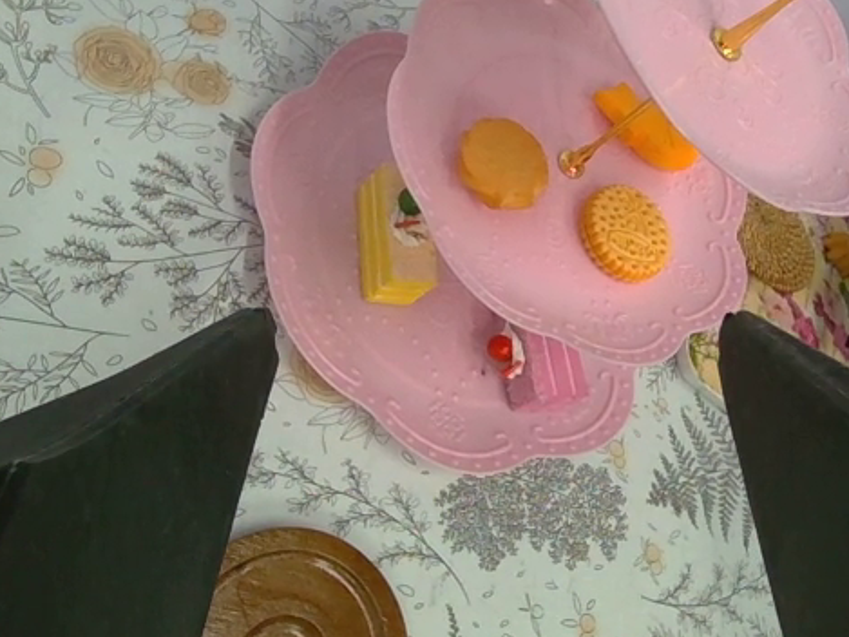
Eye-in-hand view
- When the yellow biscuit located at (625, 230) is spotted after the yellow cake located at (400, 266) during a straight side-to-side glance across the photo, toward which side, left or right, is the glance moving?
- right
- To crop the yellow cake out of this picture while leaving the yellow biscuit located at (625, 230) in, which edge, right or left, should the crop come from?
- left
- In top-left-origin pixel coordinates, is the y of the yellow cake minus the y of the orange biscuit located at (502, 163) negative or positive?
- positive
